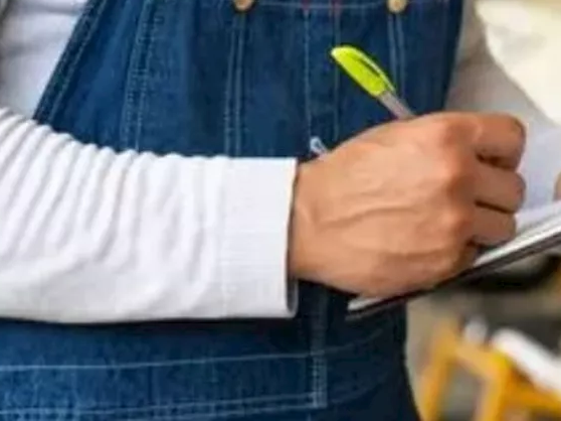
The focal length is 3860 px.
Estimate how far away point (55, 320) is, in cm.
196.7
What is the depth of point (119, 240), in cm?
192.3
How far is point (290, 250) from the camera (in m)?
1.94
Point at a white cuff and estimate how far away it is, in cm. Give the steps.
Pixel: (253, 236)
Opposite edges: (248, 158), (258, 316)
Apparent span = √((258 − 248)² + (316 − 158)²) = 158 px
True span ≈ 8.0 cm
Depth = focal length × true span ÷ apparent span = 3860 × 8.0 ÷ 158 = 195.4 cm
